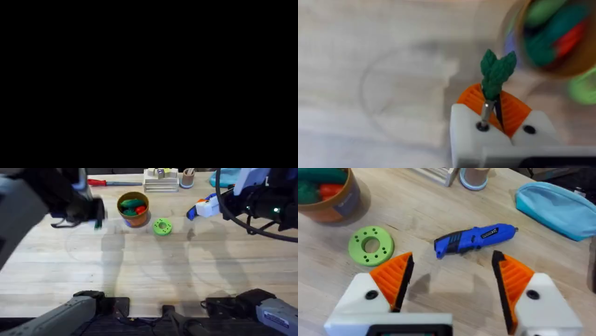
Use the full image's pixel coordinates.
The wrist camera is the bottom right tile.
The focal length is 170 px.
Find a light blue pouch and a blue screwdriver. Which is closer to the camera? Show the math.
Light blue pouch: at (559, 206), depth ≈ 42.3 cm
Blue screwdriver: at (475, 240), depth ≈ 38.0 cm
Compare the depths: 38.0 < 42.3
Answer: blue screwdriver
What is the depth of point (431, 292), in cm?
37.5
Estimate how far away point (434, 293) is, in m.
0.38
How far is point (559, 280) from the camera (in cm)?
43.6
